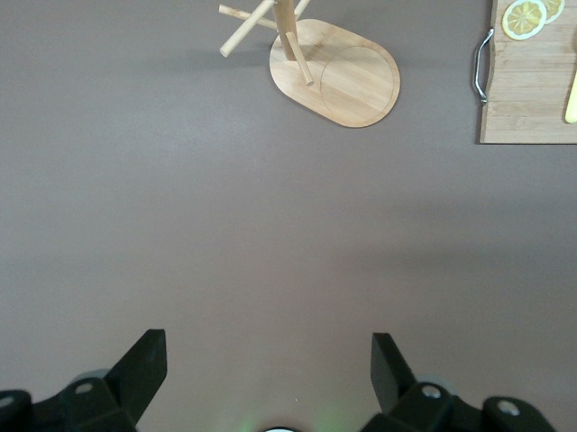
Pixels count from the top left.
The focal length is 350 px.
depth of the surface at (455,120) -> Roughly 22.6 inches from the viewpoint.
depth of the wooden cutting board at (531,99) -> About 21.6 inches from the camera.
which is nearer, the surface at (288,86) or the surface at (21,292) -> The surface at (288,86) is nearer the lens.
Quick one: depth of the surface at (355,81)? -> About 22.2 inches.
